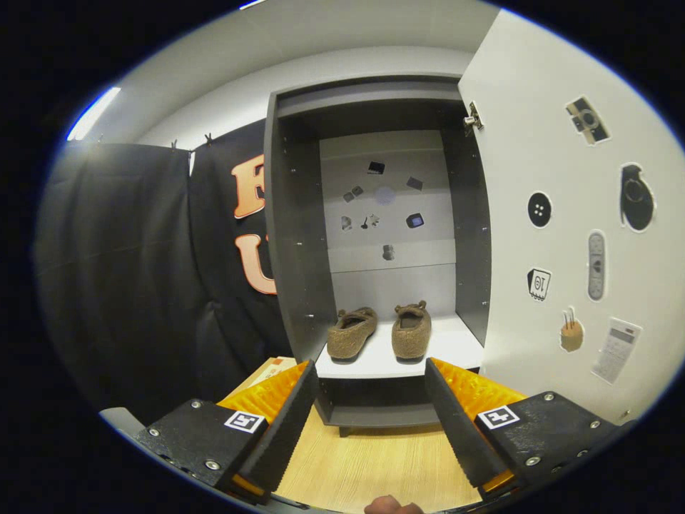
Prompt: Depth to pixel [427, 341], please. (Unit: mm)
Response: roughly 401 millimetres

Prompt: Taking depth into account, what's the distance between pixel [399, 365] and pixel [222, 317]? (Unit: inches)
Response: roughly 37.9 inches

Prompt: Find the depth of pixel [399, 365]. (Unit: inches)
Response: roughly 15.2 inches

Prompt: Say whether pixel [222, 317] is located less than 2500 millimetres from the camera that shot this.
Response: yes

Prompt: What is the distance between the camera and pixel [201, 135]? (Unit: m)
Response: roughly 1.073 metres

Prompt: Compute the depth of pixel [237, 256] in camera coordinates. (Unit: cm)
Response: roughly 98.8 centimetres

